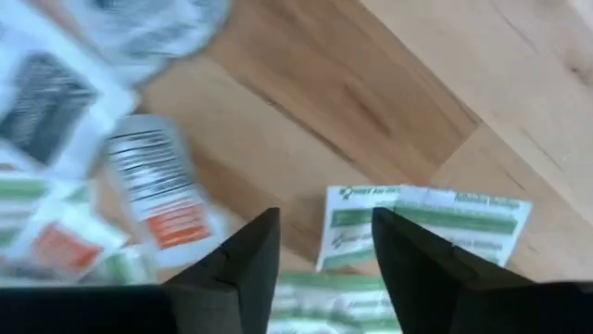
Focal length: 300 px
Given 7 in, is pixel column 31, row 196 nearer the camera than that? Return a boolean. true
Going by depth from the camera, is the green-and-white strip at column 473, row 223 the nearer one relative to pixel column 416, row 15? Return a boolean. false
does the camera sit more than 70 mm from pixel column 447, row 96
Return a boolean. true
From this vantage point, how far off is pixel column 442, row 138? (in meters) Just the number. 0.118
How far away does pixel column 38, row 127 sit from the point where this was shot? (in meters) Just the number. 0.102
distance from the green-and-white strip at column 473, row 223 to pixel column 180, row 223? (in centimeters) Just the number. 12.7
